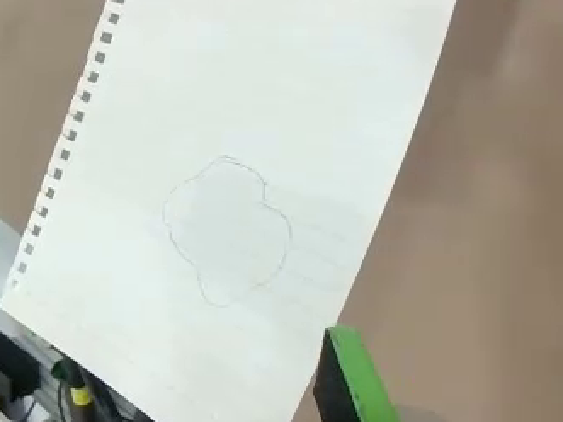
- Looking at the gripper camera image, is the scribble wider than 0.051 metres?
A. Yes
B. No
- B
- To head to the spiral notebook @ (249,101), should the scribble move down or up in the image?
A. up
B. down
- A
